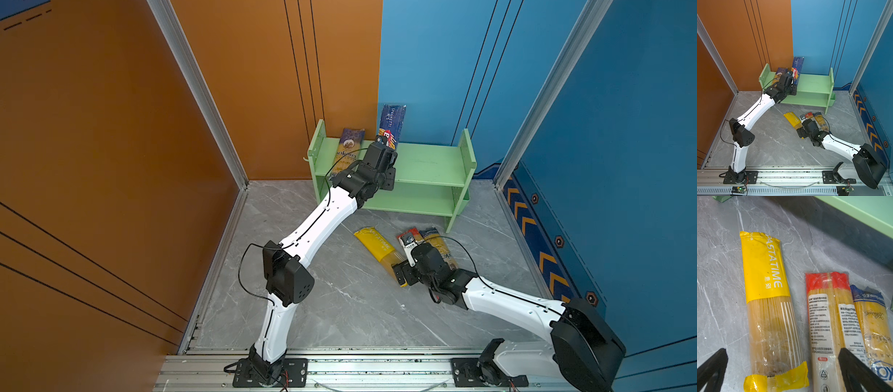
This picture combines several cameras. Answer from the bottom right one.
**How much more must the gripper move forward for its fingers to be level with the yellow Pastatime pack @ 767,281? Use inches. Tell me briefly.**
Around 4.7 inches forward.

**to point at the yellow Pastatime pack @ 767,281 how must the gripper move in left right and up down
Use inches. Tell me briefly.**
Move 1.1 inches left and 0.6 inches up to align with the yellow Pastatime pack @ 767,281.

